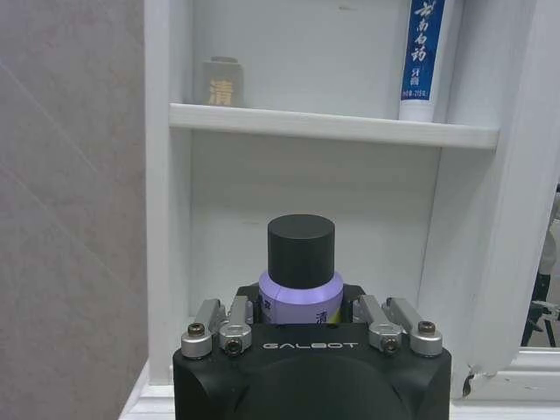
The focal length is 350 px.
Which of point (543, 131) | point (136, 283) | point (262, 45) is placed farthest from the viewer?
point (136, 283)

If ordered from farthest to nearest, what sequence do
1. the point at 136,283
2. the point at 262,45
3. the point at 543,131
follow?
the point at 136,283 → the point at 262,45 → the point at 543,131

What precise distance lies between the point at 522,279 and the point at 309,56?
0.25m

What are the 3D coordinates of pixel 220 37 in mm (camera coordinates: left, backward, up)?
(51, -296, 153)

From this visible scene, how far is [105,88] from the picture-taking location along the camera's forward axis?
324 millimetres

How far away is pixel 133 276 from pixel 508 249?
348mm

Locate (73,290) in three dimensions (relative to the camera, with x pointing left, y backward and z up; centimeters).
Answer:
(22.4, -37.1, -8.4)

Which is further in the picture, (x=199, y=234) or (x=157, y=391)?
(x=199, y=234)

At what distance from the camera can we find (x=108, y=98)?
32.6 centimetres

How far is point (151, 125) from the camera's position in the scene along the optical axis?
23.7 cm

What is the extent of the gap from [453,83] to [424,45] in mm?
49

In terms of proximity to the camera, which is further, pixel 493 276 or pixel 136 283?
pixel 136 283

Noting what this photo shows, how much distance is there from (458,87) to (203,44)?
22.3 cm

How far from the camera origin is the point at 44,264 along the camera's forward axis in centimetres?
36.3

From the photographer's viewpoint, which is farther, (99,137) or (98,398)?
(98,398)

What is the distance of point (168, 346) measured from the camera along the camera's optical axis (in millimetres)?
270

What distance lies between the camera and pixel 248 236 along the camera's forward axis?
0.34 meters

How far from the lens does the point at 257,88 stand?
304mm

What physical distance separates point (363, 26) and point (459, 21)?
0.08 metres

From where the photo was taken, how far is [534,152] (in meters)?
0.24

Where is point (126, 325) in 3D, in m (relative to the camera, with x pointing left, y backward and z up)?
(0.171, -0.381, -0.124)

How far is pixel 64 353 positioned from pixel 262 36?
40.4cm

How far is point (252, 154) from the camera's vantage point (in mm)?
320
